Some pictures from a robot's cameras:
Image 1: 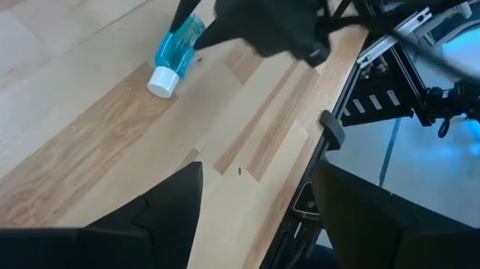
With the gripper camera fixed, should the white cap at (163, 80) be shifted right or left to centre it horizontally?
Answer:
Right
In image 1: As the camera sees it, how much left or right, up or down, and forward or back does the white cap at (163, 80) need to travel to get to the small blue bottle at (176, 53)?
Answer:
0.008 m right; 0.029 m up; 0.015 m forward
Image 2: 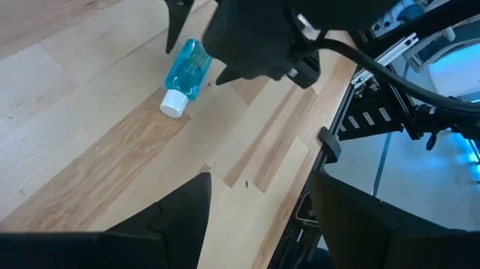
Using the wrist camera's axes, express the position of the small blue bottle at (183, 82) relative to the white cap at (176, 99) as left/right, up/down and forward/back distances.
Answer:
0.005 m right; 0.020 m up; 0.012 m forward
